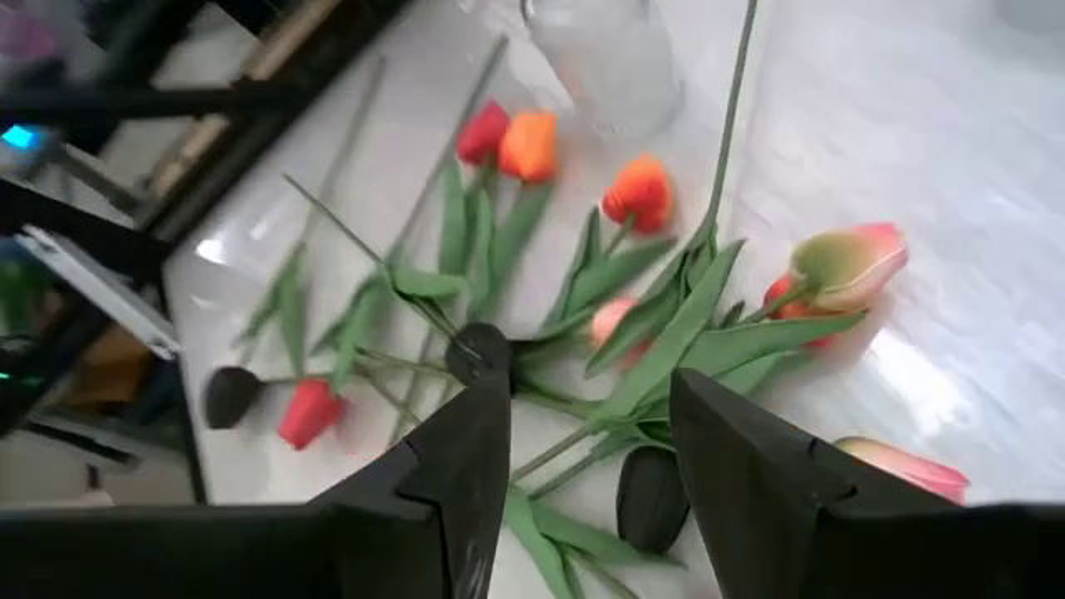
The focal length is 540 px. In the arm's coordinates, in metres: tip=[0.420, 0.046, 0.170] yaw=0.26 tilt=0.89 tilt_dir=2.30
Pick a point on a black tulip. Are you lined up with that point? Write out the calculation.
Black tulip: at (653, 508)
Where the gripper would land if lowered straight down: (747, 470)
Gap right in the image ≈ -0.037 m
Gap up in the image ≈ -0.016 m
Image right, in the arm's axes = (cos(yaw), sin(yaw)) = (cos(0.26), sin(0.26)) = (0.966, 0.257)
Image up, in the arm's axes = (-sin(yaw), cos(yaw)) = (-0.257, 0.966)
Move = gap right * image right + gap up * image up = -0.037 * (0.966, 0.257) + (-0.016) * (-0.257, 0.966) = (-0.032, -0.025) m
Goal = tip + move = (0.420, 0.046) + (-0.032, -0.025) = (0.388, 0.021) m
Distance to move = sqrt((-0.032)^2 + (-0.025)^2) = 0.041 m
Lined up (within 0.02 m)? 0.041 >= 0.02, so no
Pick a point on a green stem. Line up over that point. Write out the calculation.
Green stem: at (549, 456)
Where the gripper would land if lowered straight down: (747, 470)
Gap right in the image ≈ -0.098 m
Gap up in the image ≈ 0.012 m
Image right, in the arm's axes = (cos(yaw), sin(yaw)) = (cos(0.26), sin(0.26)) = (0.966, 0.257)
Image up, in the arm's axes = (-sin(yaw), cos(yaw)) = (-0.257, 0.966)
Move = gap right * image right + gap up * image up = -0.098 * (0.966, 0.257) + 0.012 * (-0.257, 0.966) = (-0.098, -0.014) m
Goal = tip + move = (0.420, 0.046) + (-0.098, -0.014) = (0.322, 0.032) m
Distance to move = sqrt((-0.098)^2 + (-0.014)^2) = 0.099 m
Already lined up (within 0.02 m)? 0.099 >= 0.02, so no
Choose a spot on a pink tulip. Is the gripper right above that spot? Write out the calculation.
Pink tulip: at (952, 480)
Where the gripper would land if lowered straight down: (747, 470)
Gap right in the image ≈ 0.071 m
Gap up in the image ≈ -0.010 m
Image right, in the arm's axes = (cos(yaw), sin(yaw)) = (cos(0.26), sin(0.26)) = (0.966, 0.257)
Image up, in the arm's axes = (-sin(yaw), cos(yaw)) = (-0.257, 0.966)
Move = gap right * image right + gap up * image up = 0.071 * (0.966, 0.257) + (-0.010) * (-0.257, 0.966) = (0.071, 0.009) m
Goal = tip + move = (0.420, 0.046) + (0.071, 0.009) = (0.491, 0.055) m
Distance to move = sqrt(0.071^2 + 0.009^2) = 0.072 m
Lined up (within 0.02 m)? 0.072 >= 0.02, so no
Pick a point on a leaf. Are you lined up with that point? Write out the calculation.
Leaf: at (678, 335)
Where the gripper would land if lowered straight down: (747, 470)
Gap right in the image ≈ -0.015 m
Gap up in the image ≈ 0.056 m
Image right, in the arm's axes = (cos(yaw), sin(yaw)) = (cos(0.26), sin(0.26)) = (0.966, 0.257)
Image up, in the arm's axes = (-sin(yaw), cos(yaw)) = (-0.257, 0.966)
Move = gap right * image right + gap up * image up = -0.015 * (0.966, 0.257) + 0.056 * (-0.257, 0.966) = (-0.029, 0.050) m
Goal = tip + move = (0.420, 0.046) + (-0.029, 0.050) = (0.391, 0.096) m
Distance to move = sqrt((-0.029)^2 + 0.050^2) = 0.058 m
Lined up (within 0.02 m)? 0.058 >= 0.02, so no
